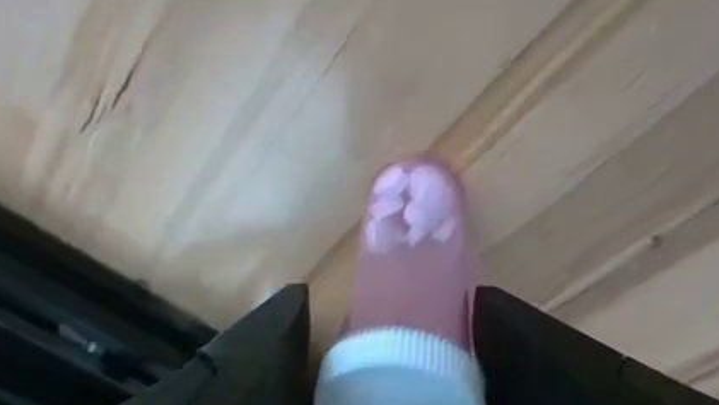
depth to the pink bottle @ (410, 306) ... 93 mm.
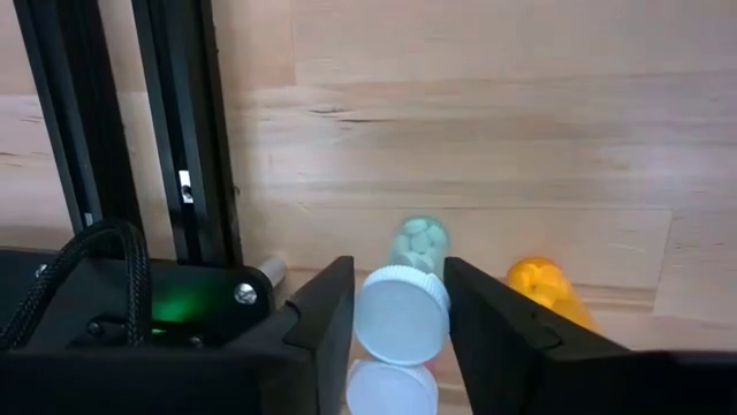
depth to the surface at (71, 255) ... 155 mm.
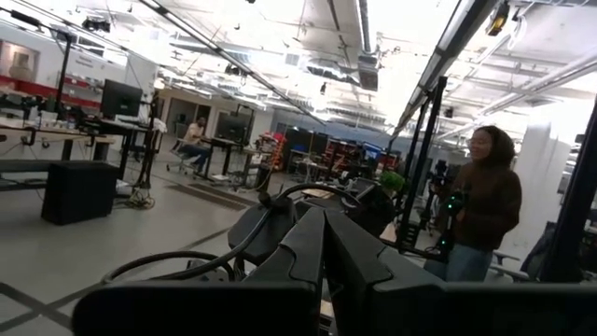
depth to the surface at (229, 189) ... 5699 mm.
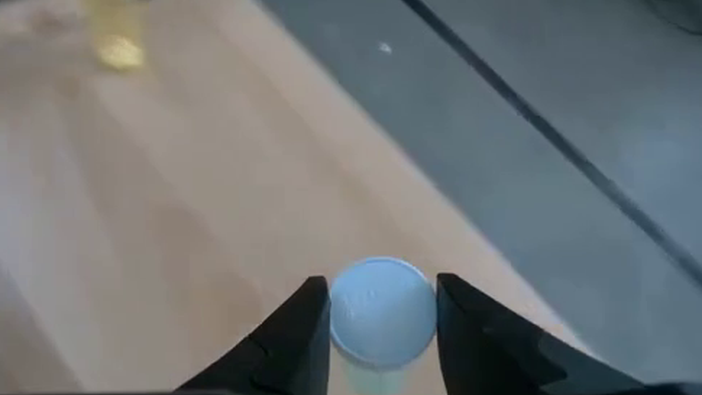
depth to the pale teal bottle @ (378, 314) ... 100 mm.
